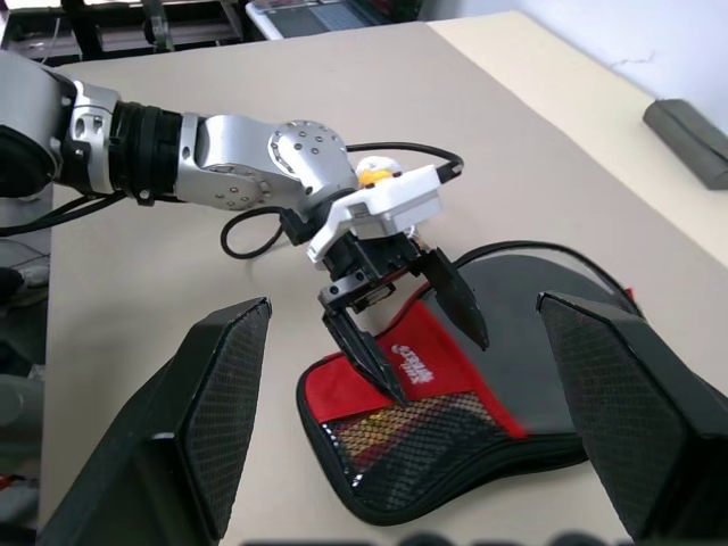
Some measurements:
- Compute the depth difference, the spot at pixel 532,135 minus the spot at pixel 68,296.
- About 0.199m further away.
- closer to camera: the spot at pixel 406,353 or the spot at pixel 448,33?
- The spot at pixel 406,353 sits closer.
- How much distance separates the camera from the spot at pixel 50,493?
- Somewhere near 0.271m.
